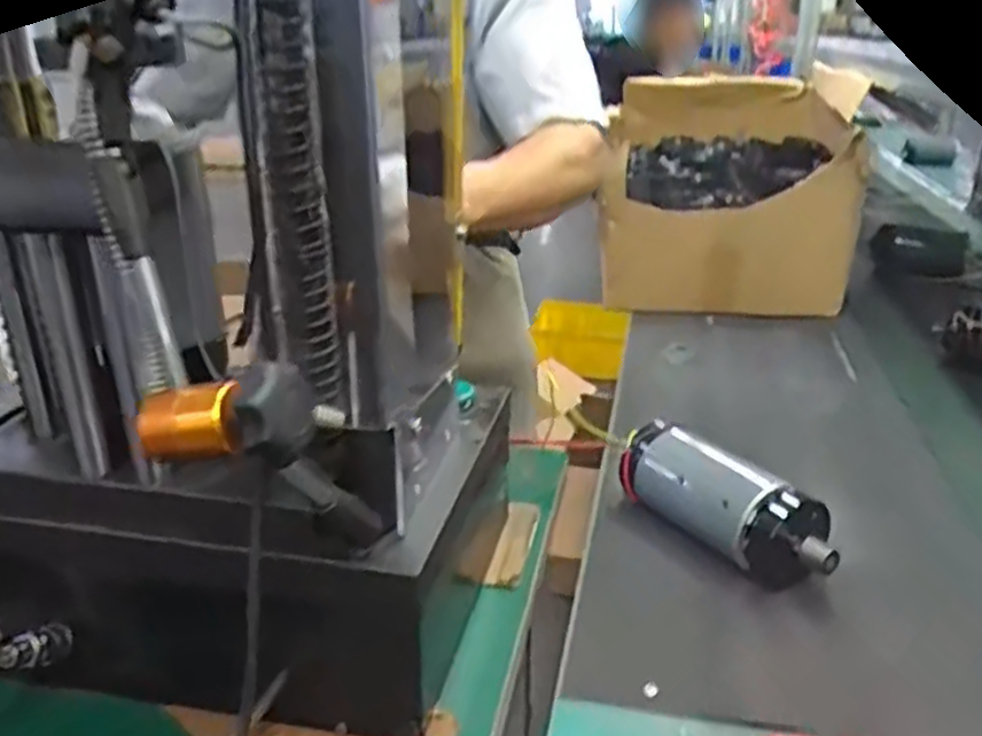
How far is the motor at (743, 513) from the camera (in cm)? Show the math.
Edges: (624, 447), (835, 568)
Physical size ≈ 21.4 cm
Size in pixels = √((835 − 624)² + (568 − 447)²) = 243 px
Focal length ≈ 830 px
Depth = focal length × physical size / size in pixels = 830 × 21.4 / 243 = 73.1 cm
